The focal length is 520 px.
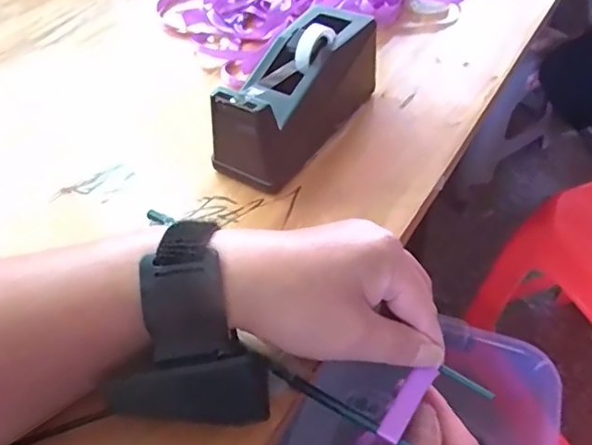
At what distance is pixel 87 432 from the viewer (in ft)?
0.820

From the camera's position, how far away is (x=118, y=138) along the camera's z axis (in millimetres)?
535

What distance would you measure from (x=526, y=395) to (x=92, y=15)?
30.06 inches

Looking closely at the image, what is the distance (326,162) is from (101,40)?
1.046 feet

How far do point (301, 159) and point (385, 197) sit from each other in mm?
67

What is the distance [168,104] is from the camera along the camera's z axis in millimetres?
537

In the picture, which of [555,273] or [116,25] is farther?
[555,273]

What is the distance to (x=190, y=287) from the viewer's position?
0.228m

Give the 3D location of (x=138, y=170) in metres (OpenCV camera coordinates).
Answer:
(-0.167, -0.055, 0.546)

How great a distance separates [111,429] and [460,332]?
64.3cm

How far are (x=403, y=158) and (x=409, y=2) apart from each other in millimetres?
236

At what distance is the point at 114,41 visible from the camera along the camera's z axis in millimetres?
552

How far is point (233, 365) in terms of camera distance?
0.232 m

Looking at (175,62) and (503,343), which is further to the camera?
(503,343)

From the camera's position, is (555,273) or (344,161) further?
(555,273)

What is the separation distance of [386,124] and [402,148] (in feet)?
0.102

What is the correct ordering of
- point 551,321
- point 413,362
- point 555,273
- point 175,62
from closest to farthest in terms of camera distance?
point 413,362
point 175,62
point 555,273
point 551,321

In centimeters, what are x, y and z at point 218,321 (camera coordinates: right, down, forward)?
(-3.6, 4.5, 23.6)

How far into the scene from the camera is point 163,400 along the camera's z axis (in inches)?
9.82

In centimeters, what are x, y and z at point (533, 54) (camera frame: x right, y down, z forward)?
(54.3, -38.4, 118.3)

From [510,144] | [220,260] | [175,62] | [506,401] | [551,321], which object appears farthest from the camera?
[510,144]

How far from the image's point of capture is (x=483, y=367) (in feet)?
2.554

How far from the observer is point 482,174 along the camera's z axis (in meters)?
1.300
